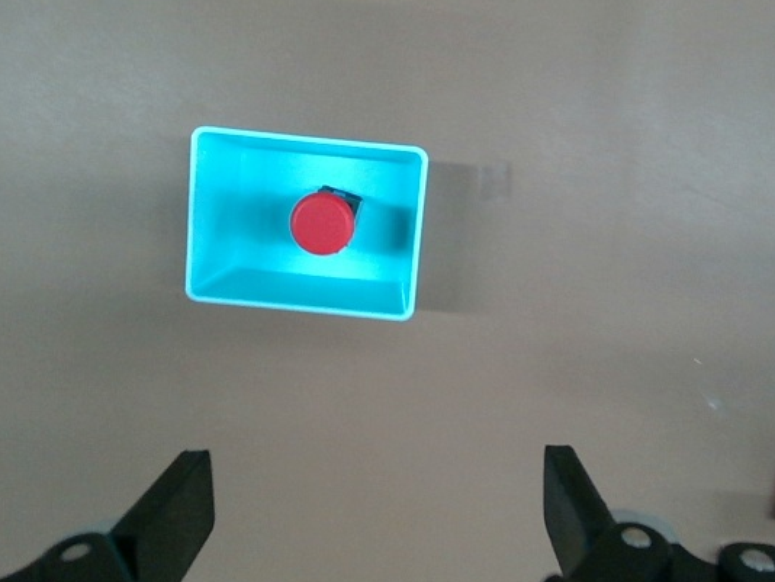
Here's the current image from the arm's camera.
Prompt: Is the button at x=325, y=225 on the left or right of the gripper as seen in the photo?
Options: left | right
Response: left

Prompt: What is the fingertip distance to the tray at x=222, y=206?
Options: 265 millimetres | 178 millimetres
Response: 265 millimetres

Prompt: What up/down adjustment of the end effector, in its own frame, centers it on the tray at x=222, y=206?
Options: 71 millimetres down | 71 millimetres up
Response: 71 millimetres up

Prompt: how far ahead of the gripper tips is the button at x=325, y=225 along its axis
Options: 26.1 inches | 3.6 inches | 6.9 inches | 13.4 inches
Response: 6.9 inches

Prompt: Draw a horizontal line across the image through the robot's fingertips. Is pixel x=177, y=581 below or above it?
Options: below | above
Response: below

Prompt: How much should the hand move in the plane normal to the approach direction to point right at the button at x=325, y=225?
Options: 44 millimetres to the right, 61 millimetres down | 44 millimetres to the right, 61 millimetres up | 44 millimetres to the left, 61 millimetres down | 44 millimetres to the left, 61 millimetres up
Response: 44 millimetres to the left, 61 millimetres up

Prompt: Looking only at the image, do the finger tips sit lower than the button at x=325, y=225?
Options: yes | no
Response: yes

